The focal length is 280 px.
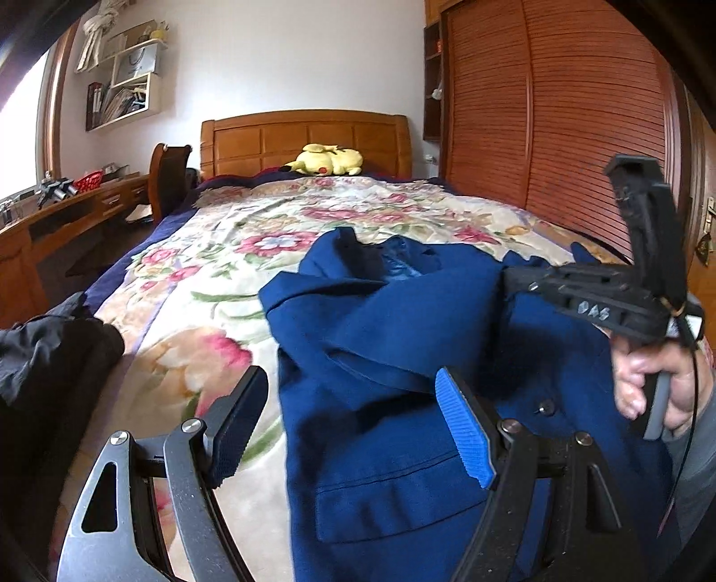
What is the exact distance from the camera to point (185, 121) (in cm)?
128.6

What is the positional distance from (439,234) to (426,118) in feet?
5.046

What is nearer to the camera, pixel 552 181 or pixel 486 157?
pixel 552 181

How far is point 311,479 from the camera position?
0.155 meters

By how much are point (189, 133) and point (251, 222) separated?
1279 millimetres

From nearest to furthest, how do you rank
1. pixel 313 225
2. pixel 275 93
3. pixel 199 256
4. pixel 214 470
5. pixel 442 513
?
1. pixel 214 470
2. pixel 442 513
3. pixel 199 256
4. pixel 313 225
5. pixel 275 93

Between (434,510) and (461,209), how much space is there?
100.6 cm

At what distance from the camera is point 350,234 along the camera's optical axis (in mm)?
472

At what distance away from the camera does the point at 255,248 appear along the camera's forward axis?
56.8 centimetres

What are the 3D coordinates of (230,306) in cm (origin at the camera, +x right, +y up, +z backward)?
(-16.9, -0.8, -36.3)

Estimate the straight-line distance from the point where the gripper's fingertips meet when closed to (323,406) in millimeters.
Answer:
90

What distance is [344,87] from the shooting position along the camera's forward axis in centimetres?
145.8

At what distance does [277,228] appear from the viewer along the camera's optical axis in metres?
0.704

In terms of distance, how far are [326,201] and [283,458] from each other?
3.457 feet

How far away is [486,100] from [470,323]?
147.4cm

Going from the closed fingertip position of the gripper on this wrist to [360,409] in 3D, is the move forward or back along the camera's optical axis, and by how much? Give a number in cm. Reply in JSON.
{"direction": "forward", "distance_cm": 7.3}

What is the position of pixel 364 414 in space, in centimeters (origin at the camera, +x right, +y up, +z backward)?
(1.1, -8.9, -20.2)

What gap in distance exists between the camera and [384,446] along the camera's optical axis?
179 millimetres

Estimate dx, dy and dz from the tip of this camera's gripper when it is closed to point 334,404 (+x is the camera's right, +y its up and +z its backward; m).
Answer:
(-0.013, -0.047, -0.075)

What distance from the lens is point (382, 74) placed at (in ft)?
4.767

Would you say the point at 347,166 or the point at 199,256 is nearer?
the point at 199,256

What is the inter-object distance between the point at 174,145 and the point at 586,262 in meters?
2.148

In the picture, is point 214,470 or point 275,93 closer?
point 214,470

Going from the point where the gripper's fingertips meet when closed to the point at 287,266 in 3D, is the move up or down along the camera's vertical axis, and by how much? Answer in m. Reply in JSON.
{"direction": "up", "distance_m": 0.095}

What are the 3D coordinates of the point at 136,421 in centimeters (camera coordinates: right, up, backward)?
(-20.0, -11.3, -18.1)

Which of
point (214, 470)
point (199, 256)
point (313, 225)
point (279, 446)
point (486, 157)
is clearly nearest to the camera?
point (214, 470)

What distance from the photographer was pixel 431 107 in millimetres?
1564
